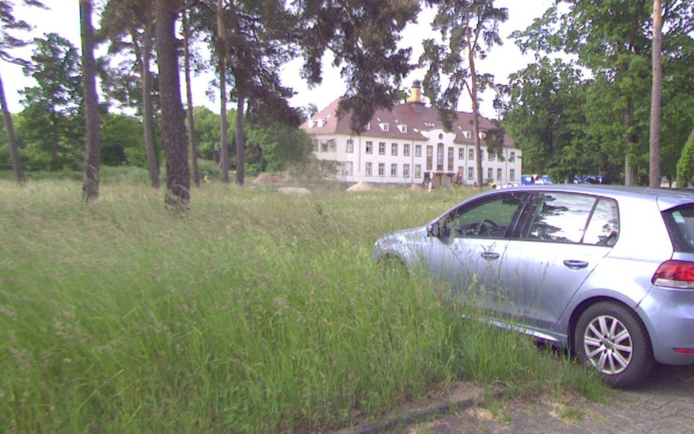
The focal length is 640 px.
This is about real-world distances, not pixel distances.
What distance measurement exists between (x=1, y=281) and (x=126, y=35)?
505 cm

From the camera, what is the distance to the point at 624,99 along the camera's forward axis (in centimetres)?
5064

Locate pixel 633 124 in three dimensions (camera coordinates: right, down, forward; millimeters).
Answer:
(23198, -7185, 49209)

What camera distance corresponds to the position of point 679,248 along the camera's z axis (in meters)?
4.34

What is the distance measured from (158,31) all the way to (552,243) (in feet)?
32.1

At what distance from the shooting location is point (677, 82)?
175 ft

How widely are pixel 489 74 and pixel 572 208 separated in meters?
59.5

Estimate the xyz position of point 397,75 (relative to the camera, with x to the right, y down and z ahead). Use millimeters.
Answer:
(818, -2173, 10122)

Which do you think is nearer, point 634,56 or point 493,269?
point 493,269

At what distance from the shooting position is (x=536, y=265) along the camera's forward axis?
5.07 metres

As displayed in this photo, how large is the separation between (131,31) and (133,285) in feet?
14.4

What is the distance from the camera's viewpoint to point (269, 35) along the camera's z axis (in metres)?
7.69

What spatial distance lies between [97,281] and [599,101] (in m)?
55.2

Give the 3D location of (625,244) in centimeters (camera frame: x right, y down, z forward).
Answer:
(211, 20, 464)

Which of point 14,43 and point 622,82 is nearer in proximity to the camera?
point 622,82

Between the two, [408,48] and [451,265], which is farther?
[408,48]

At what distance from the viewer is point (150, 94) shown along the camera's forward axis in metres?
55.1

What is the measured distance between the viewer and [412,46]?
9973mm

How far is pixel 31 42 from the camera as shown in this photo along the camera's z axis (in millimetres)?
50467

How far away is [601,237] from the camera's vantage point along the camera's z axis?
4.78 meters

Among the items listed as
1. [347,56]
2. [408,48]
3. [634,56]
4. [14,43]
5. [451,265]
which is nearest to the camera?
[451,265]

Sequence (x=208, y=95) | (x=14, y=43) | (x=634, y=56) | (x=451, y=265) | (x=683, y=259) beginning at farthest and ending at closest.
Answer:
(x=14, y=43) > (x=634, y=56) > (x=208, y=95) > (x=451, y=265) > (x=683, y=259)

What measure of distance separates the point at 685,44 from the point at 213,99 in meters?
46.8
